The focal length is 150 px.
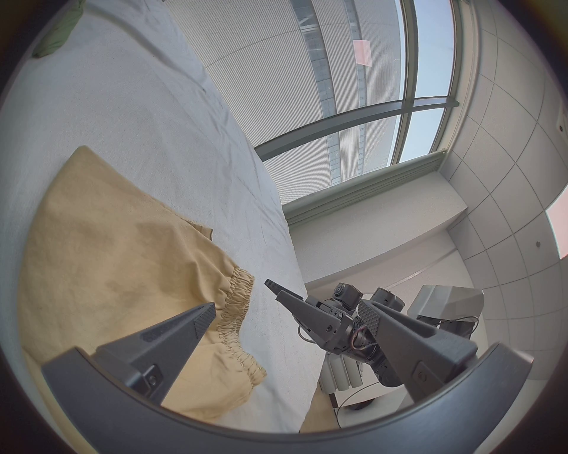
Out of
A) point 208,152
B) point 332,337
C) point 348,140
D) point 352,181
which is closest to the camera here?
point 332,337

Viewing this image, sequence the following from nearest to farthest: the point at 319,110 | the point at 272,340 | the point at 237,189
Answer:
the point at 272,340, the point at 237,189, the point at 319,110

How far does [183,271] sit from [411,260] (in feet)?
9.171

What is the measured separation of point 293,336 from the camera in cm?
42.1

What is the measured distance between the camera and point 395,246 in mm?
1645

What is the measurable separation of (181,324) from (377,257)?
2.101 metres

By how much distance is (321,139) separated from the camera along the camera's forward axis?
1.258 metres

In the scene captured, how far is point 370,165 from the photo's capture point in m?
1.692

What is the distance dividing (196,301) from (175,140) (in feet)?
0.945

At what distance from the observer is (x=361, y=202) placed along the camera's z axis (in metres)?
1.959

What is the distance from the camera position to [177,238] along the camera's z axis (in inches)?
5.35

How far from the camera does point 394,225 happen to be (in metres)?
1.725

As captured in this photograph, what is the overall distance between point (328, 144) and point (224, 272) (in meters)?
1.501

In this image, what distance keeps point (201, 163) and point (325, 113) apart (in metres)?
1.312

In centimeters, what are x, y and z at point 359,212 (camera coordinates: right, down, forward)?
(100.0, -19.5, 191.4)

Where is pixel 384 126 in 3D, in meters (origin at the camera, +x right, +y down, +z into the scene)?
(1.072, -1.082, 1.270)

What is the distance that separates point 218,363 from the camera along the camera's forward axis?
0.399 feet

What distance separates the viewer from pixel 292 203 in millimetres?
1779

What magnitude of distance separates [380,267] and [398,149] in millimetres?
1689

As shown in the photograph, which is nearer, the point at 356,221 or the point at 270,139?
the point at 270,139

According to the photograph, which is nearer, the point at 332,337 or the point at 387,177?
the point at 332,337

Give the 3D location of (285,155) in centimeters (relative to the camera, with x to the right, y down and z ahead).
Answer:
(1.2, -65.3, 132.2)

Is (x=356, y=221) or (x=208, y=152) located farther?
(x=356, y=221)
